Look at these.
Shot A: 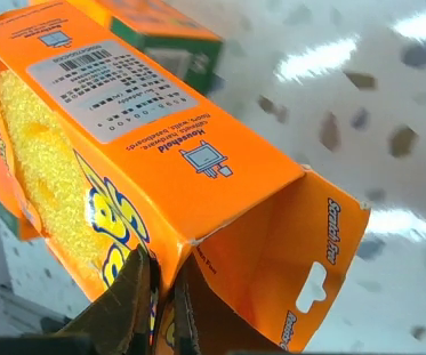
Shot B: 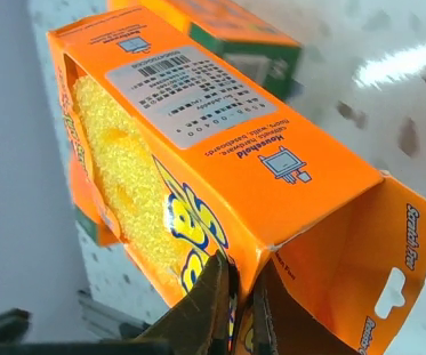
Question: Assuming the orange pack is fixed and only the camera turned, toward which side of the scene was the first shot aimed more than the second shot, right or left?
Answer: right

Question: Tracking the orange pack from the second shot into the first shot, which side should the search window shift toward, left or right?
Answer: left

